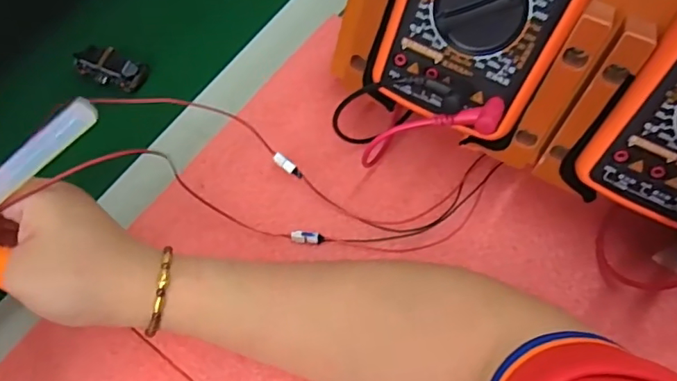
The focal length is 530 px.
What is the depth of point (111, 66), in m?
0.392
